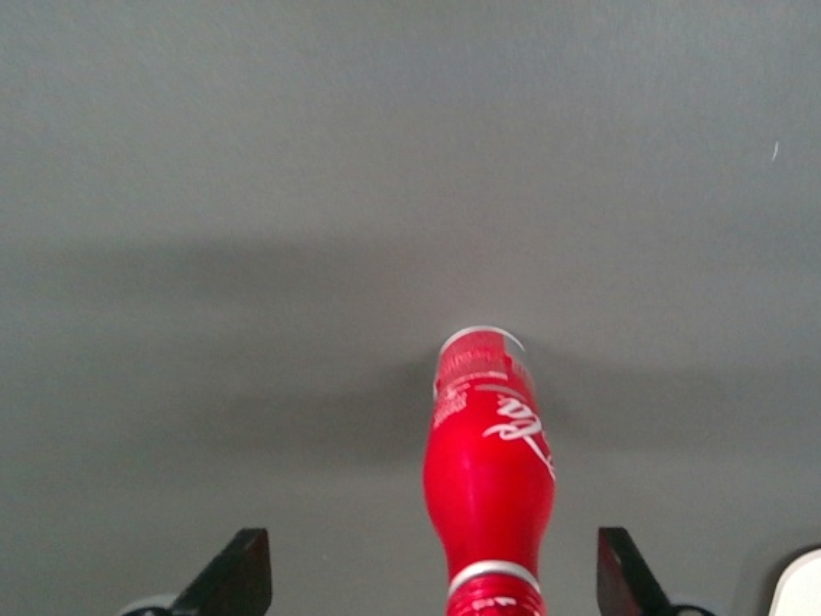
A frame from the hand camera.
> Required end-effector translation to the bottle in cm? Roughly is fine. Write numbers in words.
two centimetres right, one centimetre up and two centimetres forward
